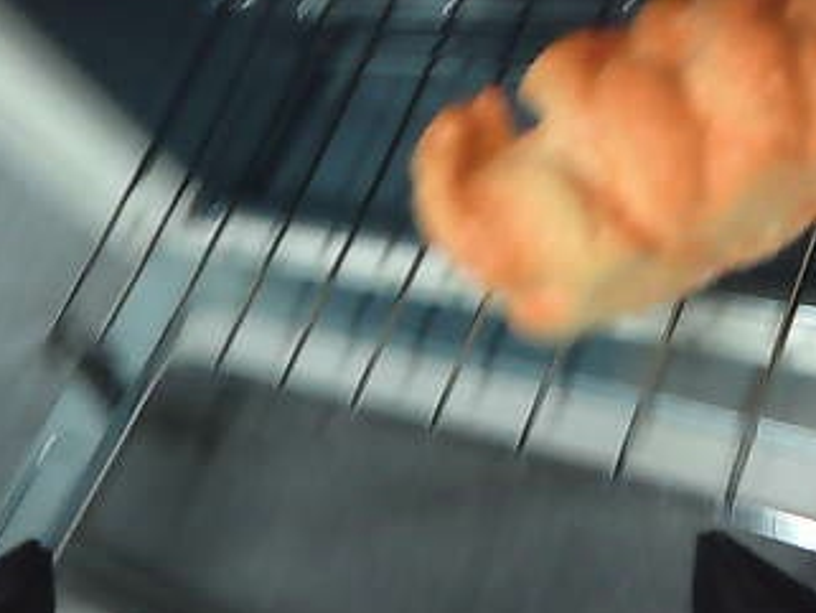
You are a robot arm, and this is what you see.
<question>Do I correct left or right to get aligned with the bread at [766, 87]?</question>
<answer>Right, that's it.</answer>
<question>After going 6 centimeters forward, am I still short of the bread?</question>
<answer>yes</answer>
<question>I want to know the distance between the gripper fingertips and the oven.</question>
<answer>Roughly 22.4 centimeters.</answer>
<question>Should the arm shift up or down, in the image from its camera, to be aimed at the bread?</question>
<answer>Up, in the image.</answer>
